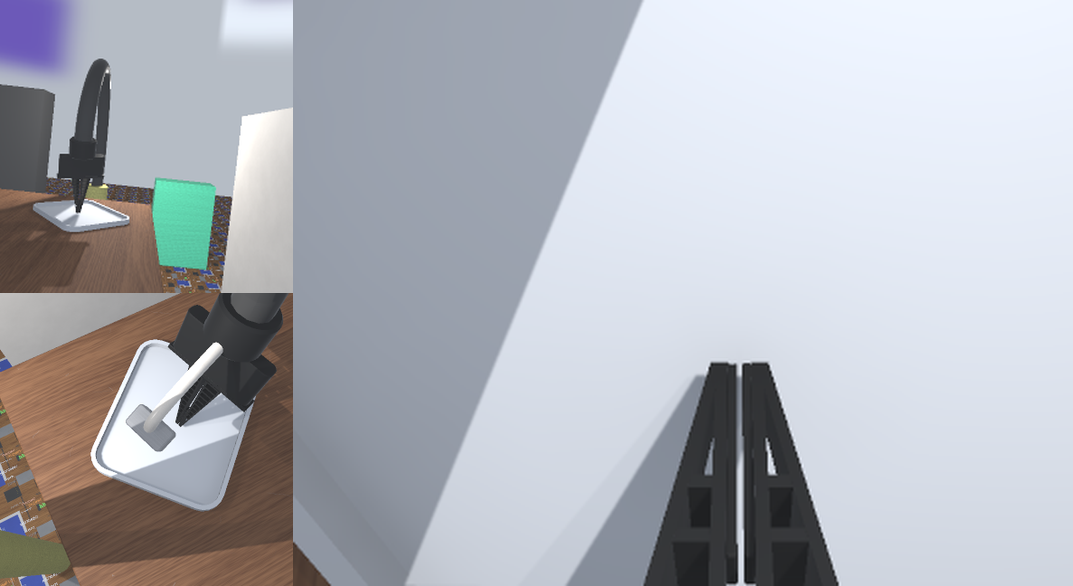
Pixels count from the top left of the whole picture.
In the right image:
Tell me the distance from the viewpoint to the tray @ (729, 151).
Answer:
0.122 m
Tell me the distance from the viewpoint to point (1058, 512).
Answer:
0.153 m
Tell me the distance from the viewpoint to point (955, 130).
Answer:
0.120 m
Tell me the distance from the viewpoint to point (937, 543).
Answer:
0.157 m
